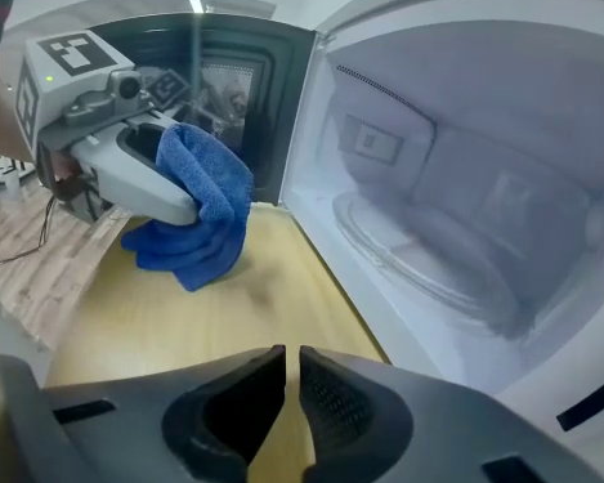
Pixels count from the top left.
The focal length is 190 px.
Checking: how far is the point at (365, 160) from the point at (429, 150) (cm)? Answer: 13.9 cm.
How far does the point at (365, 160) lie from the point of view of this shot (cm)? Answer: 32.3 cm.
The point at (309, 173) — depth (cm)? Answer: 27.3 cm.
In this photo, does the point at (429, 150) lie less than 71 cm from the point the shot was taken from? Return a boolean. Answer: True
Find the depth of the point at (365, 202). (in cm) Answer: 28.5 cm.
